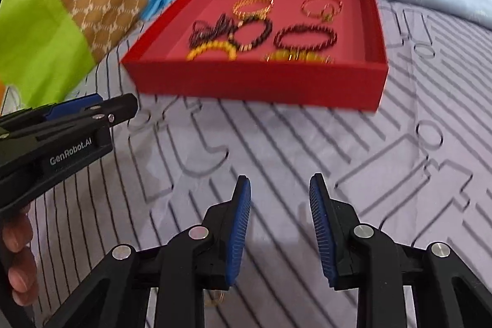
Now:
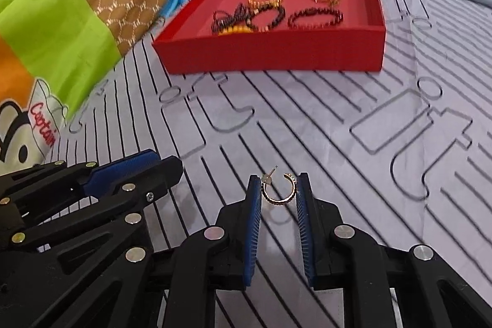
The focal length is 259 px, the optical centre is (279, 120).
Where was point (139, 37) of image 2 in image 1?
[116, 43]
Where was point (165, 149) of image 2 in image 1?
[132, 189]
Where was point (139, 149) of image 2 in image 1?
[105, 183]
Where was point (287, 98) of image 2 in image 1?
[266, 139]
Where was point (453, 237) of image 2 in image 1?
hidden
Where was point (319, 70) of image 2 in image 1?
[306, 105]
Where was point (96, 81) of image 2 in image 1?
[68, 91]
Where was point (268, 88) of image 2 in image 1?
[246, 125]
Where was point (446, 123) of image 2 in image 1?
[444, 179]
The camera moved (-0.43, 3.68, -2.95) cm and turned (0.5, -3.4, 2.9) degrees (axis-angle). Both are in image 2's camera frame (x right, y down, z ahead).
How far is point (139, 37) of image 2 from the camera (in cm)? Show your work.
Match in image 1: (116, 43)
Lens distortion: too large to triangulate
Depth ~ 38.7 cm
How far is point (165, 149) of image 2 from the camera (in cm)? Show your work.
Match in image 1: (132, 189)
Lens distortion: too large to triangulate
Depth ~ 22.0 cm
